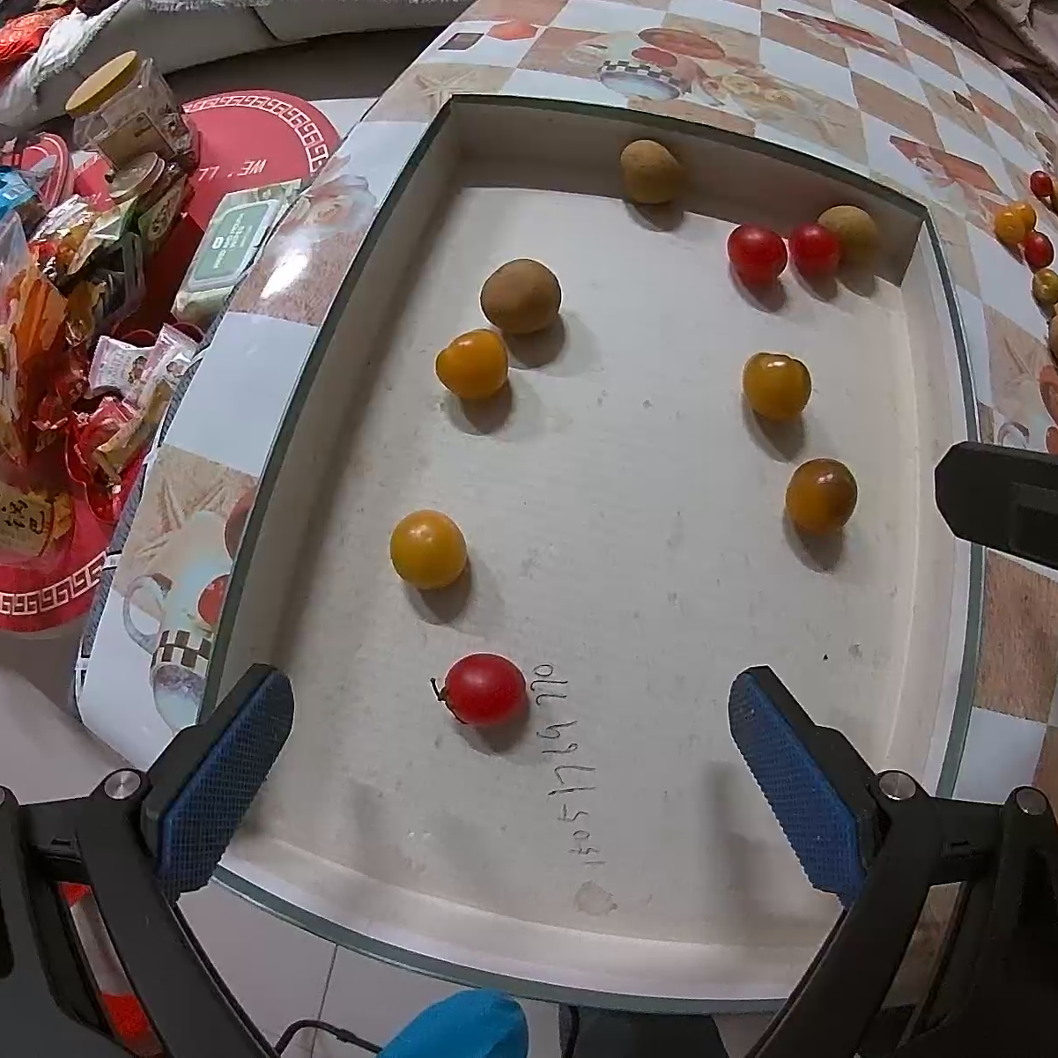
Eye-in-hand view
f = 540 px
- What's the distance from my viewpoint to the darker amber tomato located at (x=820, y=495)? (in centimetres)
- The camera is separated from the darker amber tomato located at (x=820, y=495) by 13.8 centimetres.
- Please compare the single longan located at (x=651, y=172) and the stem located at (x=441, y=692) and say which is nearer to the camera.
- Comparing the single longan located at (x=651, y=172) and the stem located at (x=441, y=692), the smaller distance from the camera belongs to the stem.
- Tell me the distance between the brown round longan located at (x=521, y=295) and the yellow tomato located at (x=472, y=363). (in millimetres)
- Taking depth into account, the brown round longan located at (x=521, y=295) and the yellow tomato located at (x=472, y=363) are 27 millimetres apart.
